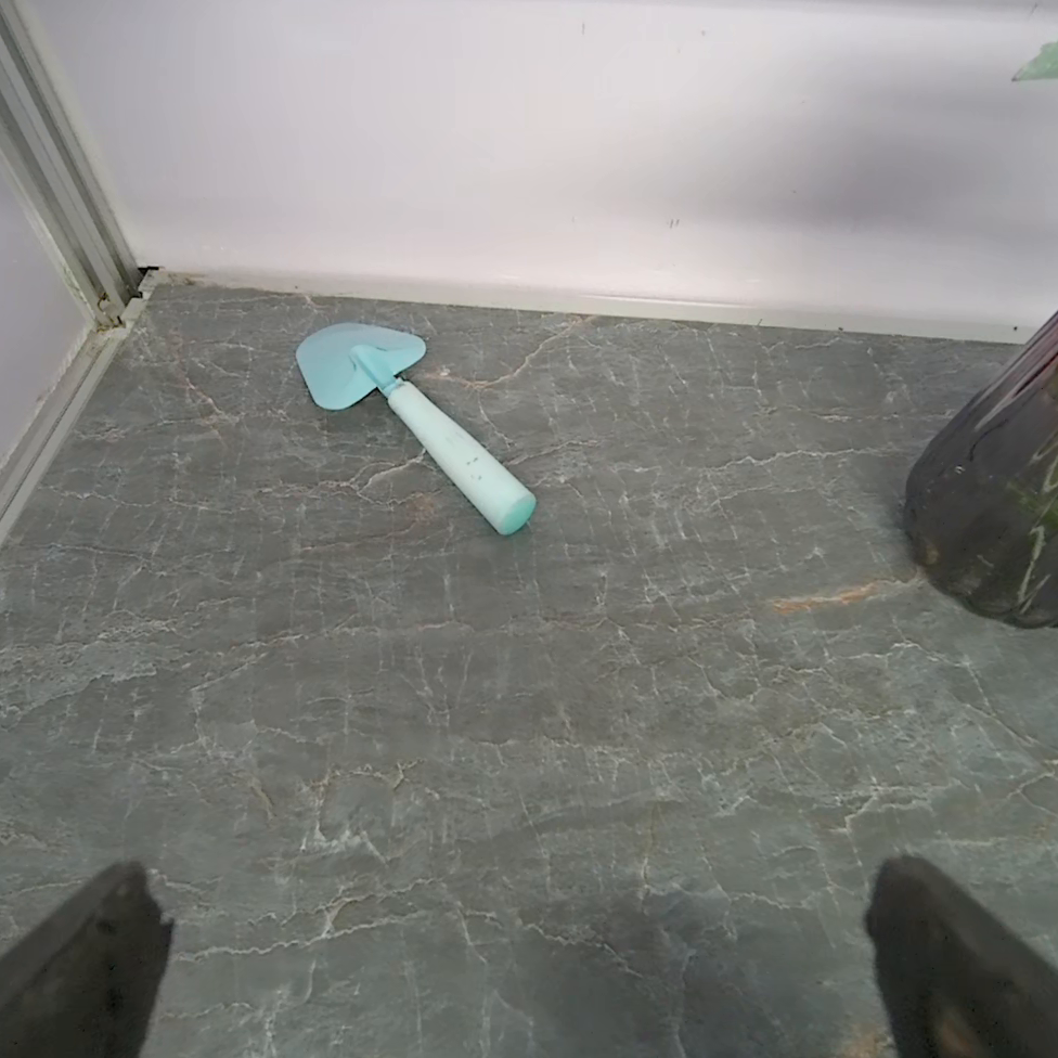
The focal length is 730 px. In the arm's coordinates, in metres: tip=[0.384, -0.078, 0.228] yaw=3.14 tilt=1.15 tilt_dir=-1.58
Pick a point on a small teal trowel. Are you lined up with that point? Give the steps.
Small teal trowel: at (356, 358)
Where the gripper would land if lowered vertically: (501, 1048)
Gap right in the image ≈ -0.081 m
Gap up in the image ≈ 0.306 m
Image right, in the arm's axes = (cos(yaw), sin(yaw)) = (cos(3.14), sin(3.14)) = (-1.000, 0.002)
Image up, in the arm's axes = (-sin(yaw), cos(yaw)) = (-0.002, -1.000)
Move = gap right · image right + gap up · image up = -0.081 · (-1.000, 0.002) + 0.306 · (-0.002, -1.000) = (0.080, -0.306) m
New position = tip + move = (0.384, -0.078) + (0.080, -0.306) = (0.464, -0.384) m
Length of the move = √(0.080² + (-0.306)²) = 0.316 m
Lined up (within 0.02 m)? 0.316 ≥ 0.02, so no
